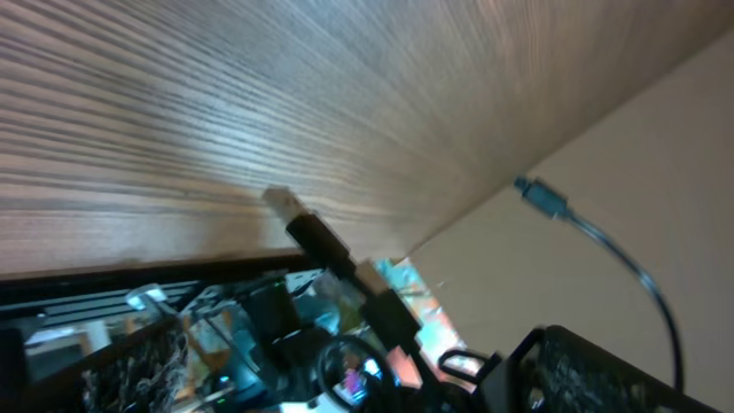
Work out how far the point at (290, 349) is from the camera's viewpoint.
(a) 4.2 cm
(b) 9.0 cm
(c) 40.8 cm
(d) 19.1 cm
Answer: c
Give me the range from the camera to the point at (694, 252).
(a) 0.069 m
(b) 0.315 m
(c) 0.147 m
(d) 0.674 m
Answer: d
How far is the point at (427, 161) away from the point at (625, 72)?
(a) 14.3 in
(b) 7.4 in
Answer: a
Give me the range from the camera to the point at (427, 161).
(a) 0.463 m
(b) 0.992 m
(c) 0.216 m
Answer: a
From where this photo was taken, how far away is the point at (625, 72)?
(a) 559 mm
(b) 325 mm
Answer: a
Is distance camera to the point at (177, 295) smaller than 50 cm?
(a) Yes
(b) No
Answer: a
